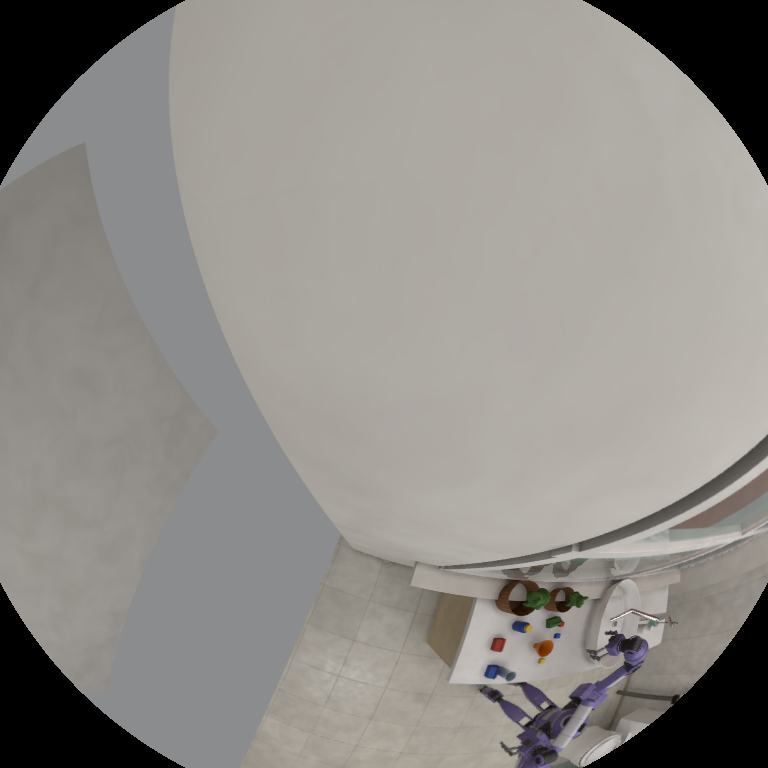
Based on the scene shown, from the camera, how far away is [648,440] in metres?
0.112

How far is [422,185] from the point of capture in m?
0.072

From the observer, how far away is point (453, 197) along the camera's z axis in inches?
2.84

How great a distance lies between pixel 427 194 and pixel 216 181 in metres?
0.105

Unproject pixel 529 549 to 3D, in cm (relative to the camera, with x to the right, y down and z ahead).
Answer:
(30.1, 34.2, 40.3)

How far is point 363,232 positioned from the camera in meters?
0.092

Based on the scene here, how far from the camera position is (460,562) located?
2.549 ft

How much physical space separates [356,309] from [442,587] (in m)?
1.451

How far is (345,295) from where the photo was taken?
0.119 meters

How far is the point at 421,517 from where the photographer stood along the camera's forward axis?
0.371 metres

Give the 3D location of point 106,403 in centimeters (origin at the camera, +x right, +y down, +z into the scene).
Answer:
(-198.6, 14.0, 109.6)

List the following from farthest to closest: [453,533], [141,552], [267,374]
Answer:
1. [141,552]
2. [453,533]
3. [267,374]

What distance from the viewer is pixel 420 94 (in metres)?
0.045

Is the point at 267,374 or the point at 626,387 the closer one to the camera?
the point at 626,387

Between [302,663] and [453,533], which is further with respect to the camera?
[302,663]

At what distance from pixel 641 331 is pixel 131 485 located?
2.749 metres

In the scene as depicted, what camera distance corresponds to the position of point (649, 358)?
0.262 feet

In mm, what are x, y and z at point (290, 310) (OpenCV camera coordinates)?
(-53, -41, 136)

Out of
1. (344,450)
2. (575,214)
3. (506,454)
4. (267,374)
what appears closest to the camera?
(575,214)

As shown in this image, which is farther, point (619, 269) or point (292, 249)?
point (292, 249)

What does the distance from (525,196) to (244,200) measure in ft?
0.394

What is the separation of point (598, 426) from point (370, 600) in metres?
2.307

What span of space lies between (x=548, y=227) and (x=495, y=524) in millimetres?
366
